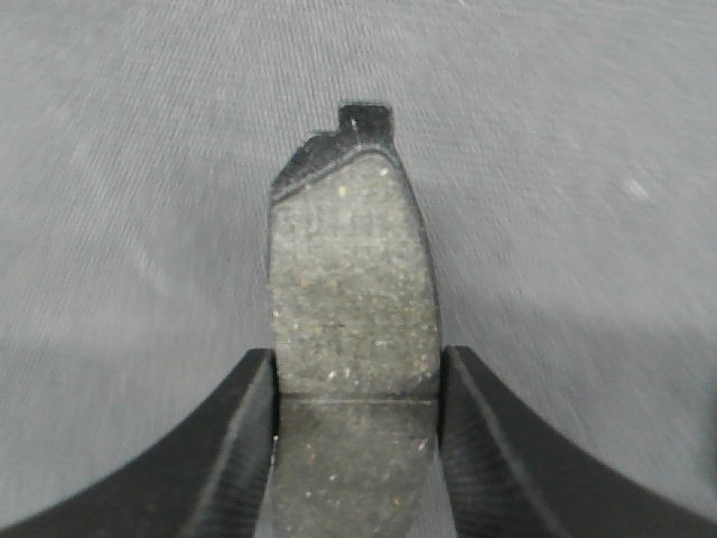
**Give me the depth of the spot at [357, 343]. (in centimeters)**
11.2

**Give me the depth of the spot at [327, 126]. (in centimeters)**
15.9

**Give me the depth of the spot at [664, 501]. (in centimeters)**
6.7

**Give me the depth of the spot at [427, 508]. (in centimeters)**
16.2

